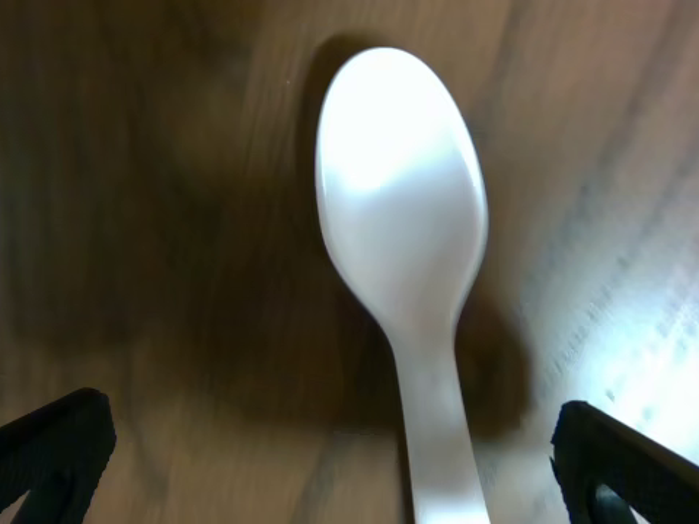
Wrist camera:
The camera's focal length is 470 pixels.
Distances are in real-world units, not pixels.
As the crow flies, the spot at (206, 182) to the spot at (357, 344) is 2 inches.
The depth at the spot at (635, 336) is 4 inches.
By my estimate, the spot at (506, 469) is 4 inches from the camera.
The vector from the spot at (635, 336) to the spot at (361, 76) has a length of 3 inches.
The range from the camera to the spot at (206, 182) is 4 inches.
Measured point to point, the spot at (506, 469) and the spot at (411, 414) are 1 inch apart.
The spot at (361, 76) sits 4 inches from the camera.
